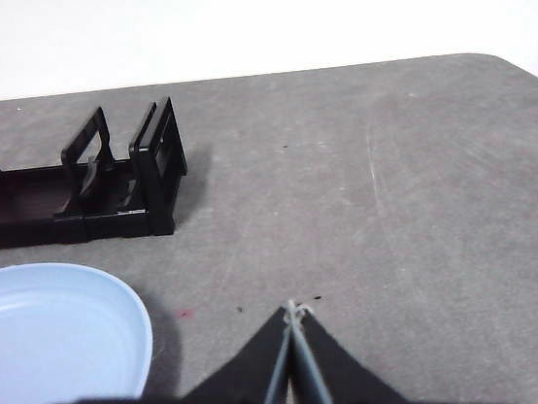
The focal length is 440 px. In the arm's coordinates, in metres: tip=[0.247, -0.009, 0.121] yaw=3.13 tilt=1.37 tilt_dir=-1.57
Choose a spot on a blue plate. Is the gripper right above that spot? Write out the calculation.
Blue plate: at (67, 335)
Where the gripper would land: below the image
Gap right in the image ~ -0.150 m
Gap up in the image ~ 0.102 m
Image right, in the arm's axes = (cos(yaw), sin(yaw)) = (cos(3.13), sin(3.13)) = (-1.000, 0.012)
Image up, in the arm's axes = (-sin(yaw), cos(yaw)) = (-0.012, -1.000)
Move = gap right * image right + gap up * image up = -0.150 * (-1.000, 0.012) + 0.102 * (-0.012, -1.000) = (0.149, -0.104) m
Target = tip + move = (0.247, -0.009) + (0.149, -0.104) = (0.396, -0.113) m
Length of the move = sqrt(0.149**2 + (-0.104)**2) = 0.182 m
Lined up (within 0.02 m)? 0.182 >= 0.02, so no
